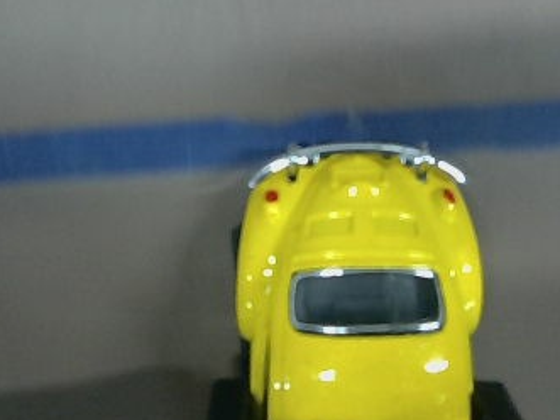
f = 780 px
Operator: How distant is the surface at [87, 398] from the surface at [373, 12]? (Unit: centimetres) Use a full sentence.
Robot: The real-world distance between the surface at [373, 12] and the surface at [87, 398] is approximately 10.5 centimetres.
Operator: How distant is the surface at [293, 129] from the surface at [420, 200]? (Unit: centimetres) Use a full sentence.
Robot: The real-world distance between the surface at [420, 200] and the surface at [293, 129] is approximately 3.0 centimetres.
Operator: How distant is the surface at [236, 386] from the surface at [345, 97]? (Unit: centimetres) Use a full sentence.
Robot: The real-world distance between the surface at [345, 97] and the surface at [236, 386] is approximately 6.0 centimetres.
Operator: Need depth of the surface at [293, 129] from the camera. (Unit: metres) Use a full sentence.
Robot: Along the camera's viewing axis, the surface at [293, 129] is 0.161 metres out.
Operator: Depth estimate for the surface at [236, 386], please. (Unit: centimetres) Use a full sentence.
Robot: The surface at [236, 386] sits 14.7 centimetres from the camera.
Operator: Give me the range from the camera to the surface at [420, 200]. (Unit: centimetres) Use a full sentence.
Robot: From the lens, the surface at [420, 200] is about 15.2 centimetres away.
